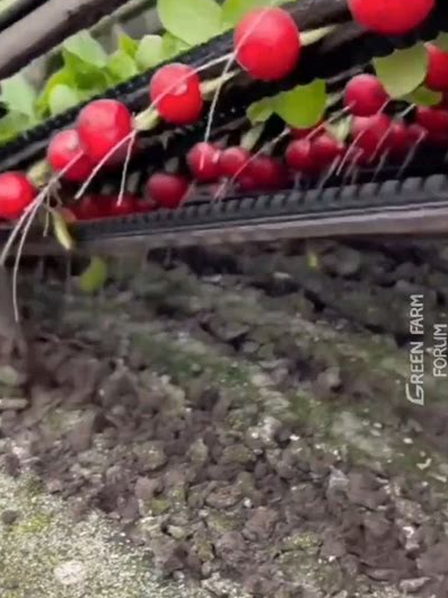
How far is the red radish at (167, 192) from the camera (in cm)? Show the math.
Edge pixels: (145, 189), (187, 189)
Actual size ≈ 2.2 cm
Apparent size = 187 - 145 = 42 px
Focal length ≈ 890 px
Distance = focal length · actual size / apparent size = 890 · 2.2 / 42 = 46.6 cm
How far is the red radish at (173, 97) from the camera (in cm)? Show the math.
Edge pixels: (176, 63), (176, 124)
Actual size ≈ 2.5 cm
Apparent size = 124 - 63 = 61 px
Distance = focal length · actual size / apparent size = 890 · 2.5 / 61 = 36.5 cm
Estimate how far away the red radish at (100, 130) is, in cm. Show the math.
Edge pixels: (99, 99), (99, 162)
Actual size ≈ 2.7 cm
Apparent size = 162 - 99 = 63 px
Distance = focal length · actual size / apparent size = 890 · 2.7 / 63 = 38.1 cm
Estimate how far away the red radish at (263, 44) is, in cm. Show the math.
Edge pixels: (267, 8), (267, 81)
Actual size ≈ 2.5 cm
Apparent size = 81 - 8 = 73 px
Distance = focal length · actual size / apparent size = 890 · 2.5 / 73 = 30.5 cm
